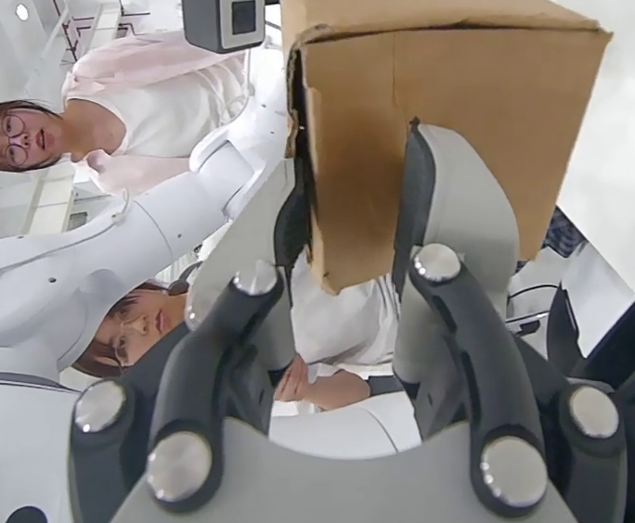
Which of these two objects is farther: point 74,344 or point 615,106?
point 74,344

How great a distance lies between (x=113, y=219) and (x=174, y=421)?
0.464 metres

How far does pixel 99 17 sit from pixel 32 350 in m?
6.923

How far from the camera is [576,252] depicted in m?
0.787

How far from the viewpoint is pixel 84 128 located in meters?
0.999

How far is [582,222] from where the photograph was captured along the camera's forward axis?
380 millimetres

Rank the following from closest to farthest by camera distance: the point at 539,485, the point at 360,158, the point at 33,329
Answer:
the point at 539,485 < the point at 360,158 < the point at 33,329

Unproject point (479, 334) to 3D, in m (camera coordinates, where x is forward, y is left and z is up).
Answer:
(0.078, -0.027, -0.013)

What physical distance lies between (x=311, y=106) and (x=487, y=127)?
0.056 metres

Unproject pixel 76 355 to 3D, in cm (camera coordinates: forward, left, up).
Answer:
(49.3, 24.4, -9.2)

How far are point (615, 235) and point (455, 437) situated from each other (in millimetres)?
360

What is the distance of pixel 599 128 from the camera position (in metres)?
0.323

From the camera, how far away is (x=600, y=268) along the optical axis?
721mm

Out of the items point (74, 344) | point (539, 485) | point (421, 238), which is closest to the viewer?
point (539, 485)

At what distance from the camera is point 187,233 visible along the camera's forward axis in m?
0.518

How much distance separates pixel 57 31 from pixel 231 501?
24.305 ft

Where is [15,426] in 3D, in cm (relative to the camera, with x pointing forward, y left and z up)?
(33.2, 20.2, -10.8)

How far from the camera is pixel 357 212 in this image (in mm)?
136

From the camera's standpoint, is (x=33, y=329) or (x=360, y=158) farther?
(x=33, y=329)

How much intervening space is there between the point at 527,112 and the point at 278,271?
9.3 cm

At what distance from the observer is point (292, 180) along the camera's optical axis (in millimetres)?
119

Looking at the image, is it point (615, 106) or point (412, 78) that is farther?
point (615, 106)

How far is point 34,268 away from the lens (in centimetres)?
44.4
